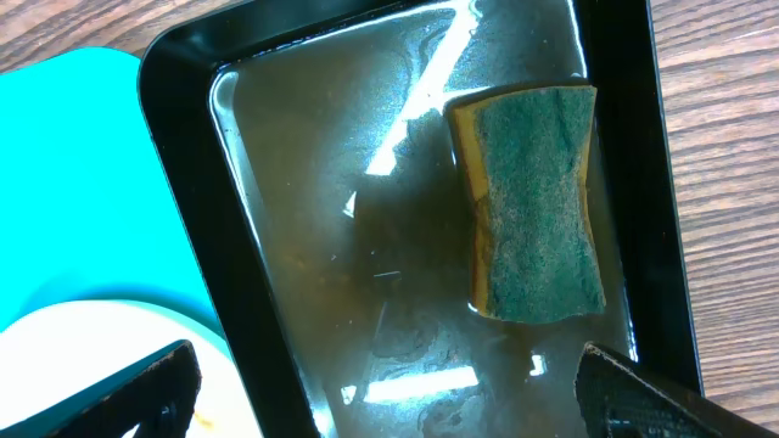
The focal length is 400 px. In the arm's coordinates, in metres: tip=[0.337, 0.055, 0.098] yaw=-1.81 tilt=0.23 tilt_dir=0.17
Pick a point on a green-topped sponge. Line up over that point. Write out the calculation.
Green-topped sponge: at (523, 129)
Where the gripper would land: (406, 244)
Offset right in the image: about 0.045 m
Offset up in the image: about 0.055 m
Image right, in the arm's axes = (cos(yaw), sin(yaw)) = (cos(-1.81), sin(-1.81)) = (-0.237, -0.972)
Image up, in the arm's axes = (-sin(yaw), cos(yaw)) = (0.972, -0.237)
Move = offset right * image right + offset up * image up = 0.045 * (-0.237, -0.972) + 0.055 * (0.972, -0.237) = (0.043, -0.057) m
Goal = tip + move = (0.337, 0.055) + (0.043, -0.057) = (0.380, -0.002) m
Distance to move = sqrt(0.043^2 + (-0.057)^2) = 0.071 m
Lined up before the move (within 0.02 m)? 0.071 >= 0.02, so no
